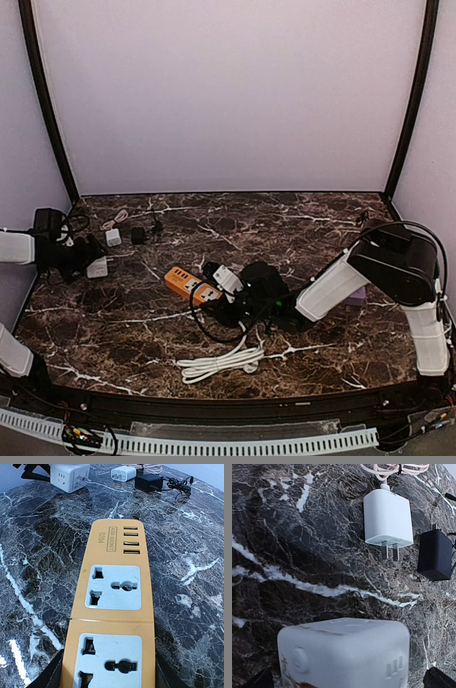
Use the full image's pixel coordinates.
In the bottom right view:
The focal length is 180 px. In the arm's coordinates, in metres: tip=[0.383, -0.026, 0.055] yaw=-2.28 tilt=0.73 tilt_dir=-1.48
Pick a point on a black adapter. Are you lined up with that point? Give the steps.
Black adapter: at (435, 555)
Where the gripper would land, going straight down: (321, 662)
Offset right in the picture ≈ 0.113 m
Offset up in the picture ≈ 0.089 m
Picture right, in the arm's axes = (cos(yaw), sin(yaw)) = (cos(-2.28), sin(-2.28)) = (-0.651, -0.759)
Picture up, in the arm's axes = (-sin(yaw), cos(yaw)) = (0.759, -0.651)
Move = offset right × picture right + offset up × picture up = 0.113 × (-0.651, -0.759) + 0.089 × (0.759, -0.651) = (-0.006, -0.144) m
New position = tip + move = (0.383, -0.026) + (-0.006, -0.144) = (0.377, -0.170) m
Length of the move = √((-0.006)² + (-0.144)²) = 0.144 m
Lined up (within 0.02 m)? 0.144 ≥ 0.02, so no
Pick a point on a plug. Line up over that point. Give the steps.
Plug: at (343, 664)
Where the gripper would land, going straight down: (321, 662)
Offset right in the picture ≈ -0.017 m, ignoring height (the point only appears right of the landing spot because of the viewpoint)
Offset up in the picture ≈ 0.021 m
Picture right, in the arm's axes = (cos(yaw), sin(yaw)) = (cos(-2.28), sin(-2.28)) = (-0.651, -0.759)
Picture up, in the arm's axes = (-sin(yaw), cos(yaw)) = (0.759, -0.651)
Move = offset right × picture right + offset up × picture up = -0.017 × (-0.651, -0.759) + 0.021 × (0.759, -0.651) = (0.027, -0.001) m
New position = tip + move = (0.383, -0.026) + (0.027, -0.001) = (0.410, -0.027) m
Length of the move = √(0.027² + (-0.001)²) = 0.027 m
Lined up to begin with (within 0.02 m)? 0.027 ≥ 0.02, so no
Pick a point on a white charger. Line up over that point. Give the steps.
White charger: at (388, 517)
Where the gripper would land, going straight down: (321, 662)
Offset right in the picture ≈ 0.045 m
Offset up in the picture ≈ 0.111 m
Picture right, in the arm's axes = (cos(yaw), sin(yaw)) = (cos(-2.28), sin(-2.28)) = (-0.651, -0.759)
Picture up, in the arm's axes = (-sin(yaw), cos(yaw)) = (0.759, -0.651)
Move = offset right × picture right + offset up × picture up = 0.045 × (-0.651, -0.759) + 0.111 × (0.759, -0.651) = (0.055, -0.106) m
New position = tip + move = (0.383, -0.026) + (0.055, -0.106) = (0.438, -0.132) m
Length of the move = √(0.055² + (-0.106)²) = 0.119 m
Lined up to begin with (within 0.02 m)? 0.119 ≥ 0.02, so no
